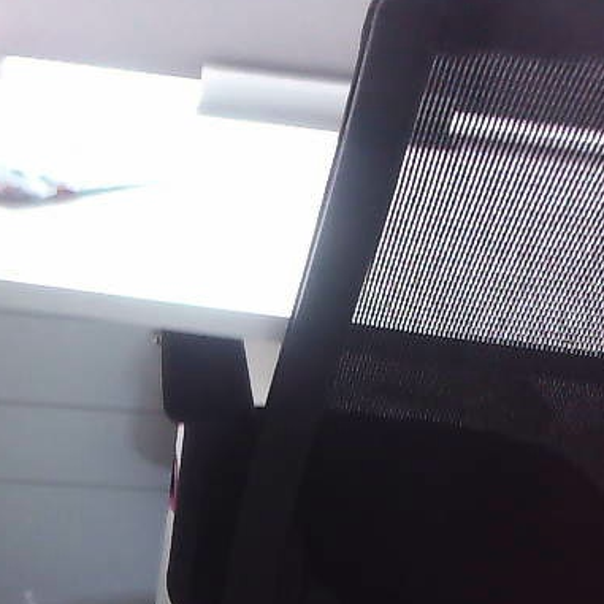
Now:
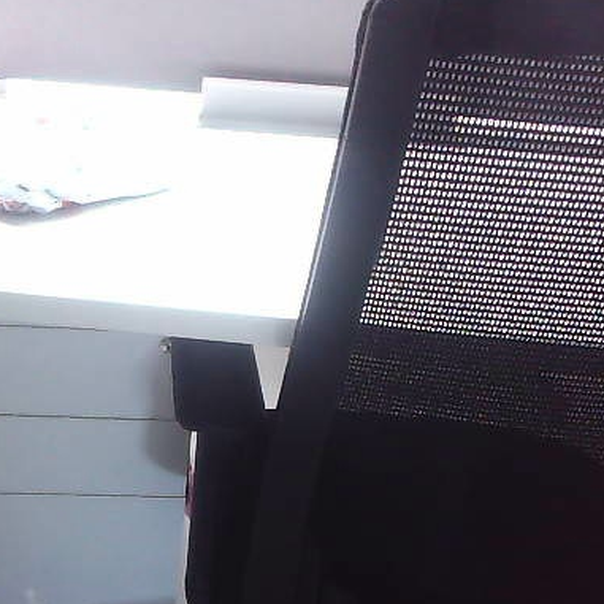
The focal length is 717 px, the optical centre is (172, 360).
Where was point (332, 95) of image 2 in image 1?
[332, 88]
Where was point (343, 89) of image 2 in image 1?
[344, 84]
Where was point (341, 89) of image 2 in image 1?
[342, 84]
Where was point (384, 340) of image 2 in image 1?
[374, 341]
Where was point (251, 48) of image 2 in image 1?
[251, 42]
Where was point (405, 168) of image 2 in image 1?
[403, 169]
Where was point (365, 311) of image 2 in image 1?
[357, 312]
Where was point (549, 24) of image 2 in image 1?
[553, 29]
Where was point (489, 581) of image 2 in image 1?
[469, 583]
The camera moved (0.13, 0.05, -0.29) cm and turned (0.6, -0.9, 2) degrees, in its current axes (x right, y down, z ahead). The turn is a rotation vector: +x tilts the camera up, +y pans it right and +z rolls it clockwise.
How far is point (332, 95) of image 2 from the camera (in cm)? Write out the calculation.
Same point in image 1: (332, 88)
Lens distortion: small
With the camera's turn undone = (332, 88) rotated by (-0.6, 0.9, -2) degrees = (334, 90)
Disparity in y = 90 - 95 = -5 px, too small to triangulate
Depth ≈ 105.3 cm
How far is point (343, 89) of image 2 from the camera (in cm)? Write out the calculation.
Same point in image 1: (344, 84)
Lens distortion: small
With the camera's turn undone = (344, 84) rotated by (-0.6, 0.9, -2) degrees = (346, 86)
Disparity in x = 346 - 343 = 3 px, too small to triangulate
Depth ≈ 105.3 cm
